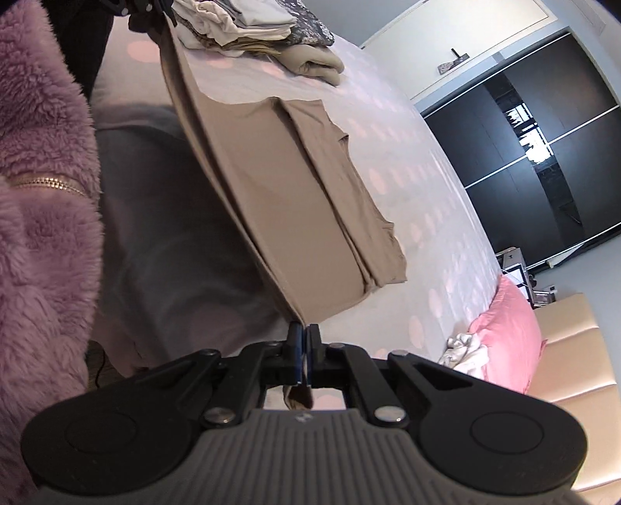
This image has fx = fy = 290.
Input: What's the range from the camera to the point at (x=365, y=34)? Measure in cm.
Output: That's 225.2 cm.
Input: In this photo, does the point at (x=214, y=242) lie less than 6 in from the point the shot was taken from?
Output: No
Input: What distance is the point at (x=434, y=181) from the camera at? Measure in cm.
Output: It's about 108.1 cm away.
